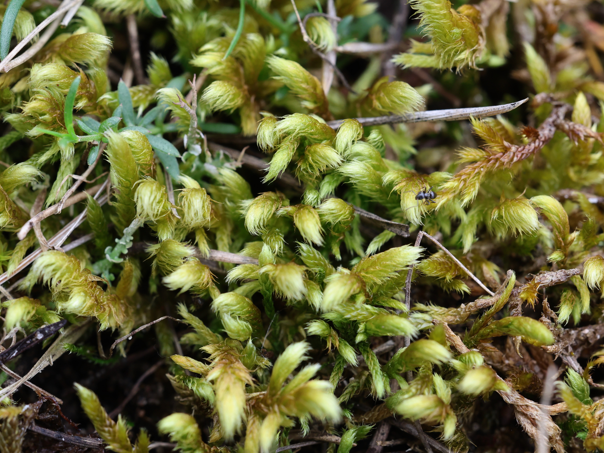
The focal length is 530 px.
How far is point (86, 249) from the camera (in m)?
0.09
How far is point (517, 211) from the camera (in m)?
0.08
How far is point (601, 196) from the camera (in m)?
0.10
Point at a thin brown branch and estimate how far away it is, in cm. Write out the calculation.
Pixel: (436, 114)
Edge pixels: (326, 123), (528, 99)
Apparent span = √((528 - 326)² + (123 - 99)²) = 203 px
True span ≈ 3.4 cm
Depth = focal length · true span / apparent span = 530 · 3.4 / 203 = 8.9 cm
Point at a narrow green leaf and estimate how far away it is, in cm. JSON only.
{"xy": [70, 105], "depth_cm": 7.7}
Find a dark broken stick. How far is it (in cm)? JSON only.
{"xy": [16, 349], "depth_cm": 7.4}
